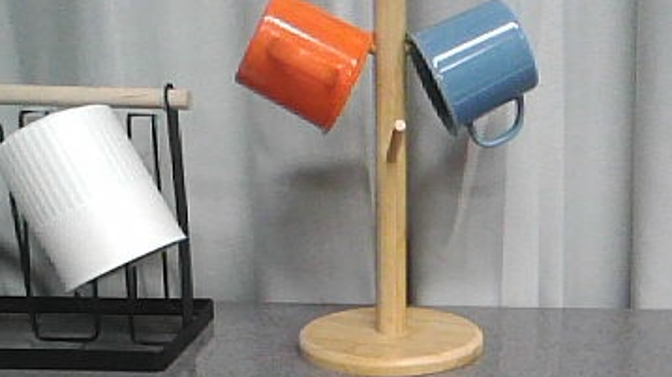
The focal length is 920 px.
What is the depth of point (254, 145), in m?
0.761
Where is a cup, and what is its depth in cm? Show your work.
Position in the image: (305, 55)
Edge pixels: (254, 35), (353, 85)
Size in pixels = sqrt((353 - 254)**2 + (85 - 35)**2) = 111 px
Physical size ~ 6.9 cm
Depth = focal length * physical size / size in pixels = 920 * 6.9 / 111 = 57.2 cm
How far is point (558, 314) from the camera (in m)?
0.765
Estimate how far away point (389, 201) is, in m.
0.649
